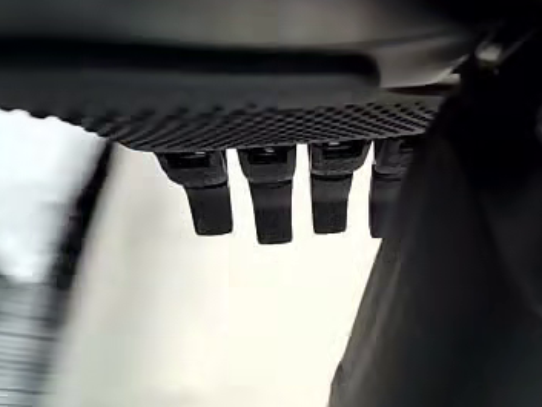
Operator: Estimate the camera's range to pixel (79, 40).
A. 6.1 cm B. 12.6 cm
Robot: A
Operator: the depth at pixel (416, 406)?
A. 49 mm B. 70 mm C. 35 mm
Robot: B
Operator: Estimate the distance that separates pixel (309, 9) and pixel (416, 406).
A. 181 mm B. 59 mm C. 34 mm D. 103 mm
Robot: B
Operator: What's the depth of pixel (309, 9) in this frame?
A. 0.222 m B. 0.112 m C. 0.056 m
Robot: C
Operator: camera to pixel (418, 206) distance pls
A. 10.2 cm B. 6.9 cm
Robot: B
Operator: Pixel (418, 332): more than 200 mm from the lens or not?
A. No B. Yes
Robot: A
